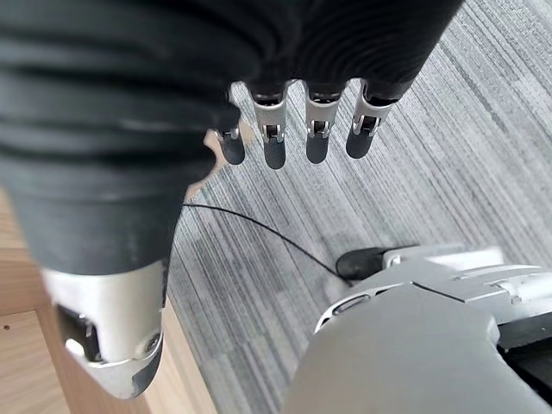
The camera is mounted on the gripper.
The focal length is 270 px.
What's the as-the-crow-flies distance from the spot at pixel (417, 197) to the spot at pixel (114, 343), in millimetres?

562 mm

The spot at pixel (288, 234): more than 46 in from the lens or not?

no

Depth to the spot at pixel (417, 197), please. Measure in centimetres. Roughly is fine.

52 cm

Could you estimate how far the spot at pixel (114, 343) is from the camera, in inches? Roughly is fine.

3 in

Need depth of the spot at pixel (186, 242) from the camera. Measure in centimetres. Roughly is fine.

64 cm

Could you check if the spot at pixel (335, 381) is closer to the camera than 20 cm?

yes

